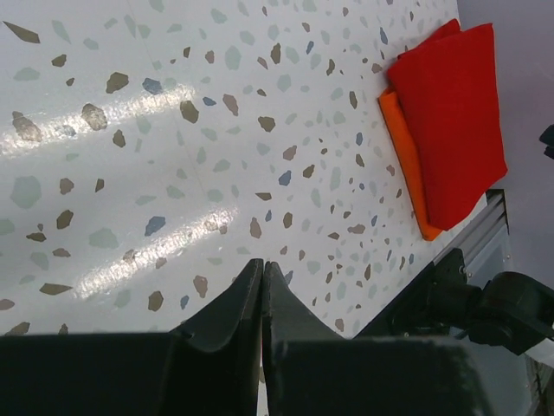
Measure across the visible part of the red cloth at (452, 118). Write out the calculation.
True size: about 24.1 cm
Edges: (438, 40), (469, 213)
Size in pixels = sqrt((469 - 438)^2 + (213 - 40)^2) = 176 px
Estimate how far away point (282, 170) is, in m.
0.337
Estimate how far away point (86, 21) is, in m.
0.230
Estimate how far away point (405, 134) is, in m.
0.427
